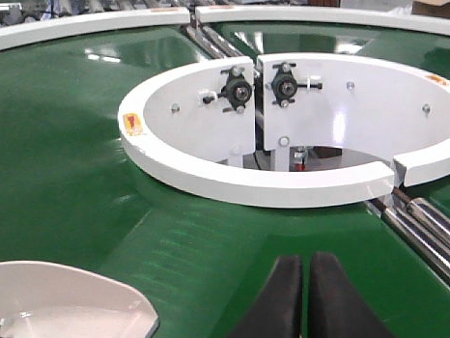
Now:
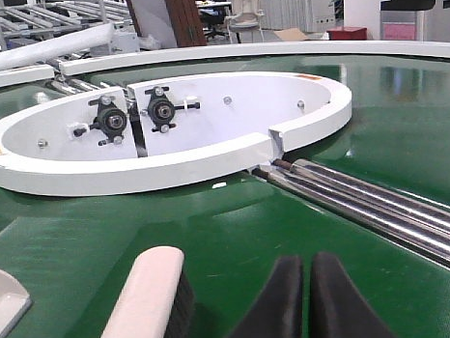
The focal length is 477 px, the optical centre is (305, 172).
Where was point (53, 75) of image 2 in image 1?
[189, 21]
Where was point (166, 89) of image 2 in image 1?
[293, 65]
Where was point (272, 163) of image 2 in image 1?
[390, 193]
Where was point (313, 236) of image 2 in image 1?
[424, 315]
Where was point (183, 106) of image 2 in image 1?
[306, 85]
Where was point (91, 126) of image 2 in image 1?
[219, 95]
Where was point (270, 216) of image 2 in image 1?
[383, 274]
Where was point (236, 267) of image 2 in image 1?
hidden
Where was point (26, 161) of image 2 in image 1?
[164, 149]
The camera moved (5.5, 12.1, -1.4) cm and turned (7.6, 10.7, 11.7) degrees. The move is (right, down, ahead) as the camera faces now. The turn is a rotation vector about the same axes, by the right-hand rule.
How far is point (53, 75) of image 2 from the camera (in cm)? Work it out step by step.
In image 1: (189, 21)
Lens distortion: small
Corrected for the turn = (189, 21) rotated by (-7.6, -10.7, -11.7) degrees = (71, 116)
Shift in y = 116 - 75 = 41 px
Pixels from centre = 116 - 172 = -56 px
Depth = (focal length · move down - pixels from centre · move ahead) / shift = (477 · 12.1 - (-56) · (-1.4)) / 41 = (5771.7 - 78.4) / 41 = 5693.3 / 41 = 138.9 cm
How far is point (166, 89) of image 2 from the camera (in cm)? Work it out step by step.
In image 1: (293, 65)
Lens distortion: small
Corrected for the turn = (293, 65) rotated by (-7.6, -10.7, -11.7) degrees = (189, 142)
Shift in y = 142 - 89 = 53 px
Pixels from centre = 142 - 172 = -30 px
Depth = (focal length · move down - pixels from centre · move ahead) / shift = (477 · 12.1 - (-30) · (-1.4)) / 53 = (5771.7 - 42) / 53 = 5729.7 / 53 = 108.1 cm
